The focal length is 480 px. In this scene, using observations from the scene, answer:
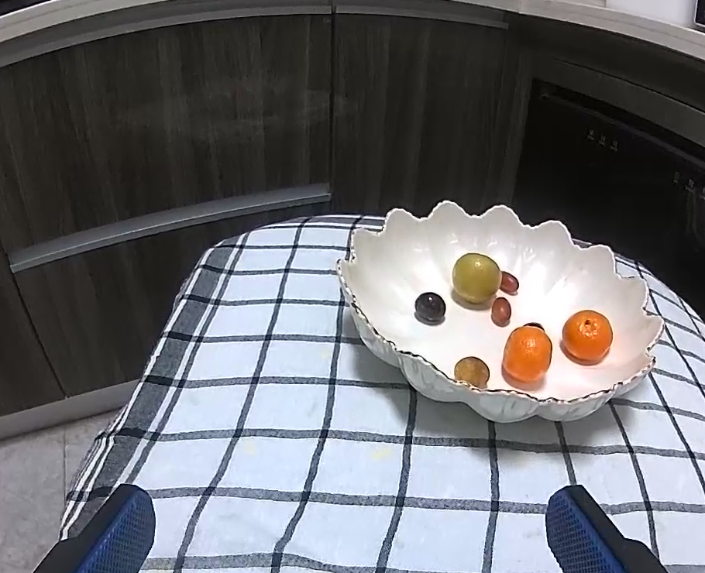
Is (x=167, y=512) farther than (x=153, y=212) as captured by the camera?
No

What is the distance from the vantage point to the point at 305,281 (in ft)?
1.58

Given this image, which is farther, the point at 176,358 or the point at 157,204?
the point at 157,204

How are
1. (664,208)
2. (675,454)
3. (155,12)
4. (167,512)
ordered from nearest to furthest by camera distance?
1. (167,512)
2. (675,454)
3. (155,12)
4. (664,208)

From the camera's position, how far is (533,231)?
19.19 inches

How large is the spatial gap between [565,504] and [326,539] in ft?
0.65

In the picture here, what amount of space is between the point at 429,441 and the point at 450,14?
2.455ft

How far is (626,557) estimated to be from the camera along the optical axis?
0.225 ft

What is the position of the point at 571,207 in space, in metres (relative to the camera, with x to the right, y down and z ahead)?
(0.412, -0.161, 0.830)

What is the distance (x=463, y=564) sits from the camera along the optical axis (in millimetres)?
238

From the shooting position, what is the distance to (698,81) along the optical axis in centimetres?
50.8

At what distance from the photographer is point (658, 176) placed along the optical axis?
62.7 cm

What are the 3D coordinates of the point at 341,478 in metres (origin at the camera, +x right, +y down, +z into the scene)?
(-0.007, 0.124, 0.290)

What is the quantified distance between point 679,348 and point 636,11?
31.16 inches

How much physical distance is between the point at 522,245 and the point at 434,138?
0.46m

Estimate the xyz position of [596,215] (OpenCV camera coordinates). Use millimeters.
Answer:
(436, -140, 772)

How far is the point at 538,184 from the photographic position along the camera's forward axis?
0.90m

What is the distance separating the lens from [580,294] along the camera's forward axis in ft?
1.46

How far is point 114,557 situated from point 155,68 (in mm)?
706

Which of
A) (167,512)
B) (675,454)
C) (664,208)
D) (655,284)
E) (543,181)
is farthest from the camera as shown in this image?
(543,181)

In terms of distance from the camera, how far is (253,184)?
2.591 ft

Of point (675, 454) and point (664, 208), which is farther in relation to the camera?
point (664, 208)

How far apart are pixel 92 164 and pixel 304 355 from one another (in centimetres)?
51.5
